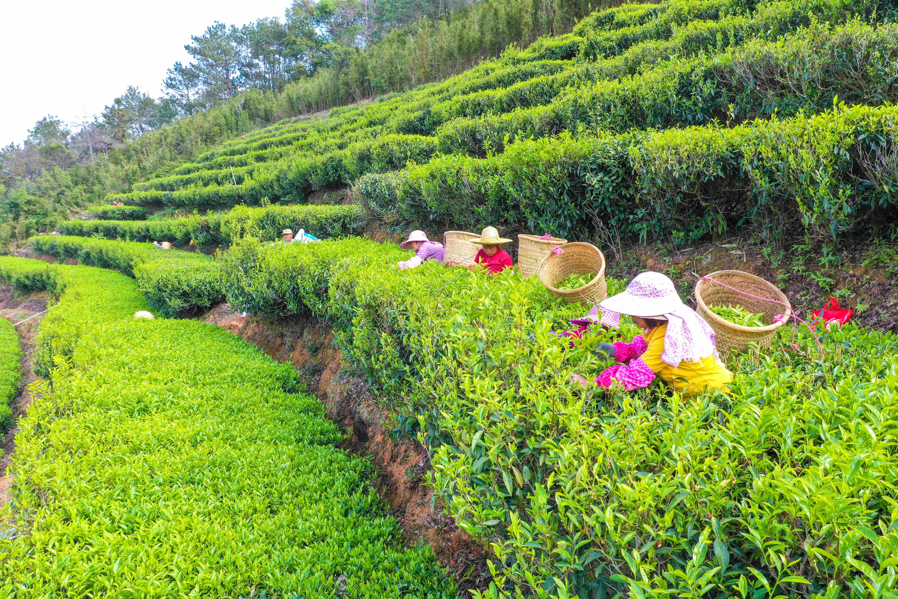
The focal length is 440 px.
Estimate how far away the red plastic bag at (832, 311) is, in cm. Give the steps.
Endpoints: (811, 319), (853, 311)
True size ≈ 34.3 cm
Size in the image = √((853 − 811)² + (319 − 311)²) = 43 px
Distance from the camera = focal length × true size / size in the image = 440 × 34.3 / 43 = 351.0 cm
